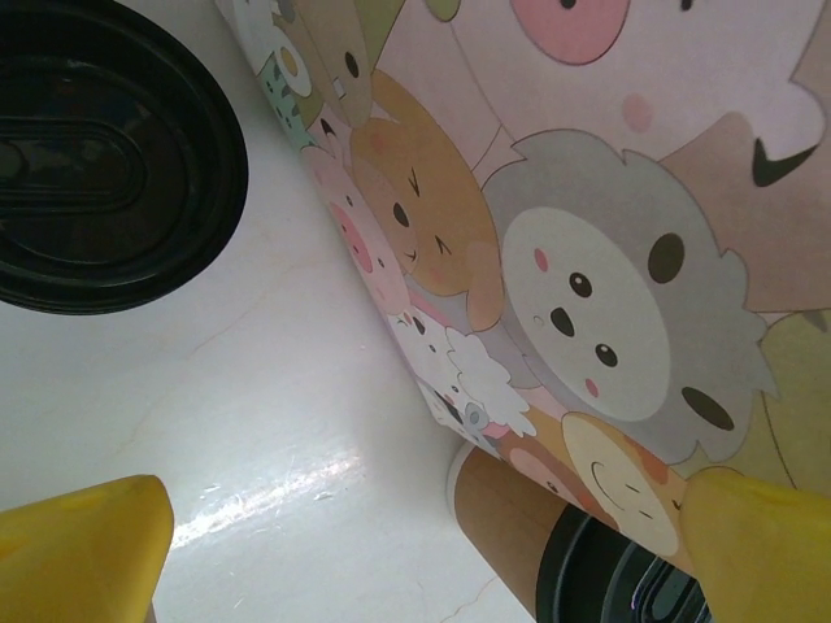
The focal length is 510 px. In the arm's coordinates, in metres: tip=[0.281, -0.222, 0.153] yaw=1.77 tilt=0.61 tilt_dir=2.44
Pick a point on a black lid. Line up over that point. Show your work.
Black lid: pixel (125, 162)
Where the gripper would land: (266, 372)
Error right in the picture ≈ -0.047 m
Error up in the picture ≈ 0.077 m
Picture right, in the arm's axes = (cos(yaw), sin(yaw)) = (cos(1.77), sin(1.77)) = (-0.198, 0.980)
Picture up, in the arm's axes = (-sin(yaw), cos(yaw)) = (-0.980, -0.198)
Move = error right × picture right + error up × picture up = -0.047 × (-0.198, 0.980) + 0.077 × (-0.980, -0.198) = (-0.066, -0.061) m
Target = tip + move = (0.281, -0.222) + (-0.066, -0.061) = (0.215, -0.283) m
Length of the move = √((-0.066)² + (-0.061)²) = 0.090 m
Already lined up (within 0.02 m)? 0.090 ≥ 0.02, so no
